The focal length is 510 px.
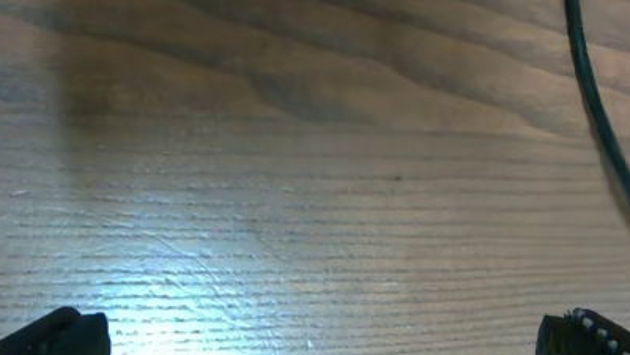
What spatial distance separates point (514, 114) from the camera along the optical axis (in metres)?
0.175

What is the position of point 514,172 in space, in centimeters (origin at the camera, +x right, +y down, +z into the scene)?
(7.0, -0.2, 17.8)

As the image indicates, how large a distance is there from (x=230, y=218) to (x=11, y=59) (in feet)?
0.239

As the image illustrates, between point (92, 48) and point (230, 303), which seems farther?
point (230, 303)

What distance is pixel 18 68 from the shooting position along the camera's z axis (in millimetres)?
135

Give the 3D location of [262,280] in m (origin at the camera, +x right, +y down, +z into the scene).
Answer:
(-0.016, 0.032, 0.161)

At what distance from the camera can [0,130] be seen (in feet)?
0.447

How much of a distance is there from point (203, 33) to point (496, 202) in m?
0.113

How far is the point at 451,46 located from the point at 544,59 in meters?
0.037

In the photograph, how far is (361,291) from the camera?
0.560 ft

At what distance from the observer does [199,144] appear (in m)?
0.150

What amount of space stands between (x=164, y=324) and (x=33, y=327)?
75 millimetres

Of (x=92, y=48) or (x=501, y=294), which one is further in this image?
(x=501, y=294)

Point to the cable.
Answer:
[604, 133]

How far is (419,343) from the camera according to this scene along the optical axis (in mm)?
180

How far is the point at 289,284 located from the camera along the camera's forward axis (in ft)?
0.537

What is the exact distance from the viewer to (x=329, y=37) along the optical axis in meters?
0.154

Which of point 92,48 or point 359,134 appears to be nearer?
point 92,48
